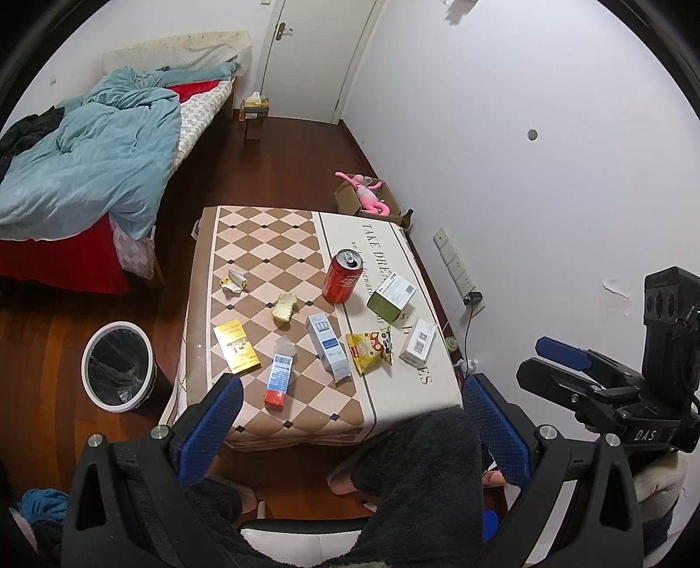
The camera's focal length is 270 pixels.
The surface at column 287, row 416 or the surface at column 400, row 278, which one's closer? The surface at column 287, row 416.
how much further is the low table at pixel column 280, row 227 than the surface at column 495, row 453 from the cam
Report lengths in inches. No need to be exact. 23 in.
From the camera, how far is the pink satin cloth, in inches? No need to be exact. Not in the image.
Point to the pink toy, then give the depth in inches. column 366, row 198, 53 in
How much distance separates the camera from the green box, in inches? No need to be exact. 22 in.
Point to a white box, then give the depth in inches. column 418, row 341, 22 in
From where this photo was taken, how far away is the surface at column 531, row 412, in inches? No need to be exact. 29 in.
